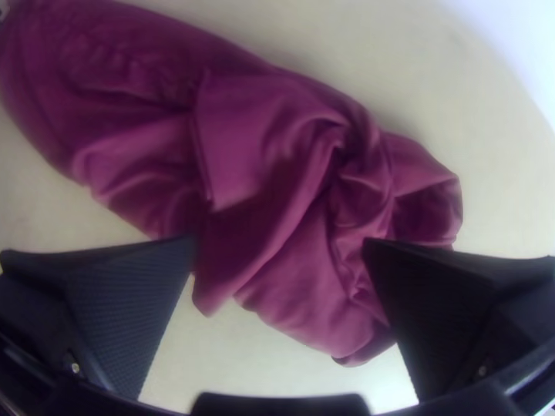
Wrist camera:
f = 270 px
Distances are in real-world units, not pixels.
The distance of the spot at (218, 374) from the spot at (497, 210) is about 32.0 cm.
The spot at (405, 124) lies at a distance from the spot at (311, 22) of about 12.4 cm.
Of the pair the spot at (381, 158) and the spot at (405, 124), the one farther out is the spot at (405, 124).
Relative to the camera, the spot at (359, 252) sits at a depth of 16.8 cm.
